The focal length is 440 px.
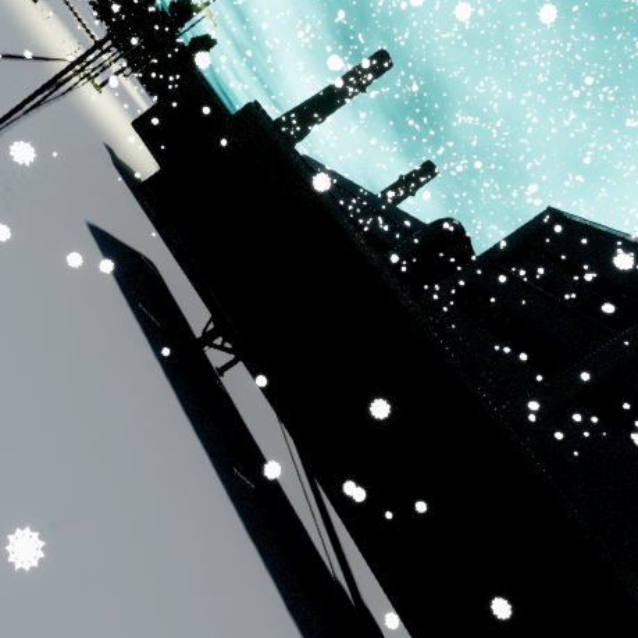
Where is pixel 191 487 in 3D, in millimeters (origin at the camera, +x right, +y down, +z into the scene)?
(-1798, 2300, 6121)

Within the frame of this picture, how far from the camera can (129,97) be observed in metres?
33.4

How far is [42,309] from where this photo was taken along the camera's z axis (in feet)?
17.4

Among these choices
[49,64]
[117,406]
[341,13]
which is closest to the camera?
[117,406]

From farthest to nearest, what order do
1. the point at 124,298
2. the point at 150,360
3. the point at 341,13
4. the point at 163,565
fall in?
the point at 341,13
the point at 124,298
the point at 150,360
the point at 163,565

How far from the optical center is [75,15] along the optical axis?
34229 mm

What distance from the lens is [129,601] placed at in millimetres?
3959

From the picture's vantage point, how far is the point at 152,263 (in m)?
11.0

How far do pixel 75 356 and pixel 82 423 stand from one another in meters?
1.05

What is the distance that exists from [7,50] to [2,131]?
4.51m

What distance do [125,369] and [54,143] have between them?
6.33 m

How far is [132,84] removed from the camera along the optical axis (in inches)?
1779

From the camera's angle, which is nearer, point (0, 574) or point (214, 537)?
point (0, 574)

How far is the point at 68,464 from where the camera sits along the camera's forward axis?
4188 millimetres

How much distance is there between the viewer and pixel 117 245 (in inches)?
370

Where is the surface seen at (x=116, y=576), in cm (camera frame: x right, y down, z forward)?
(-184, 230, 396)

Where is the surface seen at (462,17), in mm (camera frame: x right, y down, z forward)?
(1394, -3004, 4410)

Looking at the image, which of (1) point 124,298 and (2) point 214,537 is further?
(1) point 124,298

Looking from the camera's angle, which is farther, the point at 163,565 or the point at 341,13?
the point at 341,13

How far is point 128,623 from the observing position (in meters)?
3.81

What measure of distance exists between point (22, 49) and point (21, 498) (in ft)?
42.5

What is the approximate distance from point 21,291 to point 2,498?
277 centimetres

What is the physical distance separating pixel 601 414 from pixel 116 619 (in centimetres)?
1642
